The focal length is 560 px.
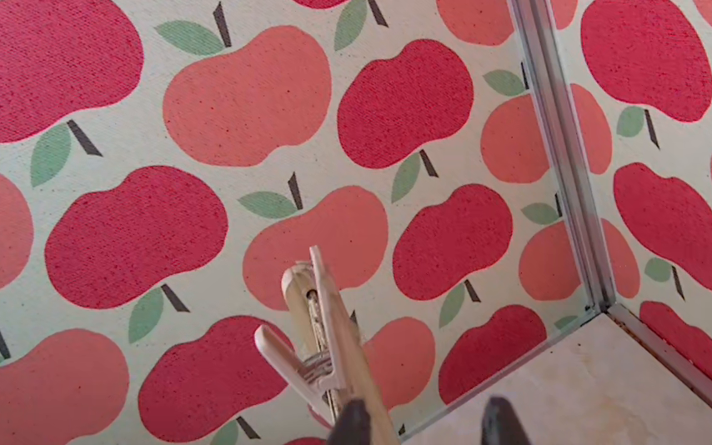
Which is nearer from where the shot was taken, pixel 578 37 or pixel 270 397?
pixel 578 37

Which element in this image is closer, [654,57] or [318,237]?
[654,57]

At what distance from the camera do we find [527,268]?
847 mm

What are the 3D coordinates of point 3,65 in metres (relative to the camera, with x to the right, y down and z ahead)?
(-0.346, -0.150, 0.581)

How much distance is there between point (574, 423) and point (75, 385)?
0.598 m

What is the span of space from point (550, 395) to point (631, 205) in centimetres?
25.8

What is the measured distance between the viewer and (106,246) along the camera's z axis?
677 millimetres

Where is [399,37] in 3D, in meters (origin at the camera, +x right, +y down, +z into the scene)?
(0.056, -0.215, 0.663)

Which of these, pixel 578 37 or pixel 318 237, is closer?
pixel 578 37

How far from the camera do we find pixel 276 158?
2.242 ft

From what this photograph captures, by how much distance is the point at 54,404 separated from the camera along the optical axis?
2.417 feet

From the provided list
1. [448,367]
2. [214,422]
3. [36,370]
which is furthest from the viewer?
[448,367]

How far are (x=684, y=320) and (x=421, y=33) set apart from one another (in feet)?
1.573

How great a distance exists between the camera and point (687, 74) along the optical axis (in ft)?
1.653

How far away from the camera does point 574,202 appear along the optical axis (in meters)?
0.792

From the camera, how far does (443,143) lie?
734mm

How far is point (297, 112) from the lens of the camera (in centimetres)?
66.7

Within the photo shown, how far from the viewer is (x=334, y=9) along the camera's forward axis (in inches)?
24.85

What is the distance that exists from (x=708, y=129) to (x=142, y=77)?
58.8 centimetres

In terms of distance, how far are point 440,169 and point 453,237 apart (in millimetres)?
98

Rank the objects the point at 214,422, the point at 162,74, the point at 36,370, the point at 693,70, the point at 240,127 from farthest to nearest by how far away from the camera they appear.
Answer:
the point at 214,422 → the point at 36,370 → the point at 240,127 → the point at 162,74 → the point at 693,70

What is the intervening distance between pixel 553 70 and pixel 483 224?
225 mm

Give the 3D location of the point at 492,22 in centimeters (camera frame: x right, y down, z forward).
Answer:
(18.0, -24.5, 68.5)
